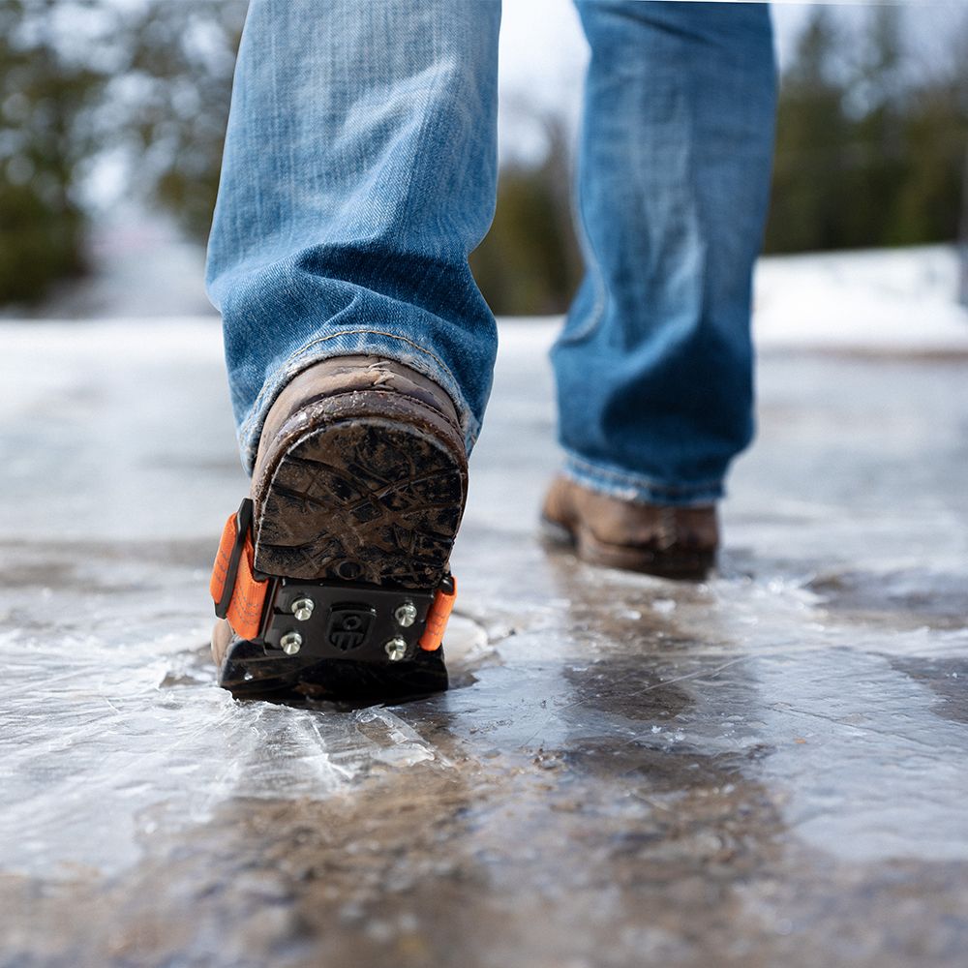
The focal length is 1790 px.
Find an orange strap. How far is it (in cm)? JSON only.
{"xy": [243, 586], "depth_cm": 70.8}
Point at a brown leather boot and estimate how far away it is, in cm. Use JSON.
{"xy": [343, 536], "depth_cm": 69.1}
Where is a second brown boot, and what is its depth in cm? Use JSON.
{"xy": [632, 531], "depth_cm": 102.7}
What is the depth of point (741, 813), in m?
0.632
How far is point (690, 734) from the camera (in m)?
0.710
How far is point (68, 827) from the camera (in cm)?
62.5
